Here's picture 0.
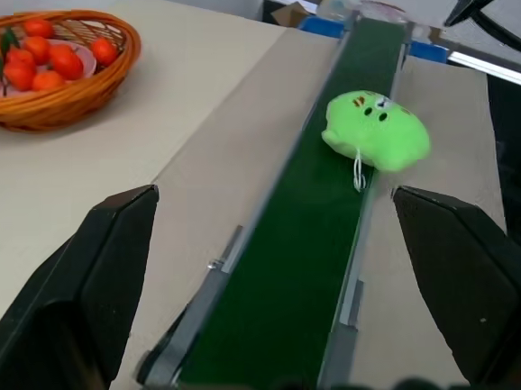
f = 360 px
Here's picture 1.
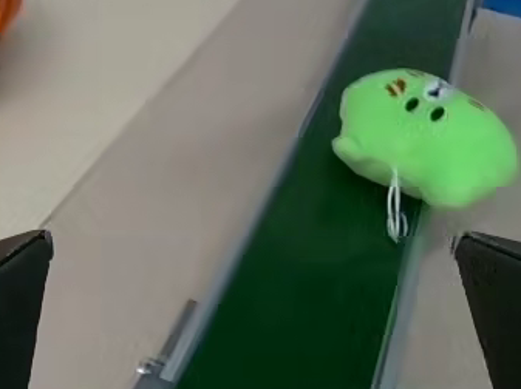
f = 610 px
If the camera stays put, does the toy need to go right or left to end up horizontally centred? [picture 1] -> left
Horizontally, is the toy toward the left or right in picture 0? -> right
